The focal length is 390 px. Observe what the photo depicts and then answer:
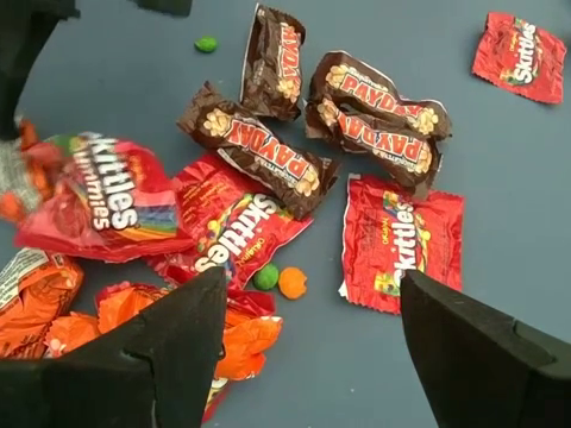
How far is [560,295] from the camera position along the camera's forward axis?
0.23 m

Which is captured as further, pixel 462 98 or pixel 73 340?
pixel 462 98

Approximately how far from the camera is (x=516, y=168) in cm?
27.1

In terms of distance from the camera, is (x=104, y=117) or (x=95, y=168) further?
(x=104, y=117)

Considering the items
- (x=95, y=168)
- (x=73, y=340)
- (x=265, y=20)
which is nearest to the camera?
(x=73, y=340)

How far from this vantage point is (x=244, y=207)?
21.0 centimetres

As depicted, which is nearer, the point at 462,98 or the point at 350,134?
the point at 350,134

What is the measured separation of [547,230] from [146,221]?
0.810 feet

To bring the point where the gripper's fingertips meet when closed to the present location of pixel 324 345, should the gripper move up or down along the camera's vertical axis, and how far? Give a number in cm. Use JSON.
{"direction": "down", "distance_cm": 4.7}

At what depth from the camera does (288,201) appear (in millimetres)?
210

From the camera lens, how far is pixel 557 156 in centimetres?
28.4

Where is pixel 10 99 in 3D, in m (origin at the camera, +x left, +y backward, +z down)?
(0.134, -0.183, -0.056)

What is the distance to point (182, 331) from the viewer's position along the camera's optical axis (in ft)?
0.22

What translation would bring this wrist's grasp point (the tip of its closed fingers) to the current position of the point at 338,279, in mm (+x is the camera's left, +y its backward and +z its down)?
(-20, -101, 17)

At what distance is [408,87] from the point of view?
289 mm

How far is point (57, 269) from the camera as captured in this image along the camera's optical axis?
0.538 feet

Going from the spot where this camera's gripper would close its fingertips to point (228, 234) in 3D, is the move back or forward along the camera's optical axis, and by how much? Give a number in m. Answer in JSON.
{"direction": "forward", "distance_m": 0.092}

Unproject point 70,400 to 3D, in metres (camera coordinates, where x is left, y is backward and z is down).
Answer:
(0.021, -0.037, 0.018)

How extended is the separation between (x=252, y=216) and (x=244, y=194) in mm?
15

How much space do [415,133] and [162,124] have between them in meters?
0.15

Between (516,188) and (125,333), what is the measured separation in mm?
273

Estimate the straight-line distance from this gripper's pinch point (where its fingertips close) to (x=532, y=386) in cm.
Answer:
5.8

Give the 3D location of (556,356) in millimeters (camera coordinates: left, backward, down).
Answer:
(-43, -61, 23)

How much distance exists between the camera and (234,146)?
0.22 metres

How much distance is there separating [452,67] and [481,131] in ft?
0.21

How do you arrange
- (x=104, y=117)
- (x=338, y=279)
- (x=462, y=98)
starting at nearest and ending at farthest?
(x=338, y=279) → (x=104, y=117) → (x=462, y=98)

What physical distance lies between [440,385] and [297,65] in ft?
0.72
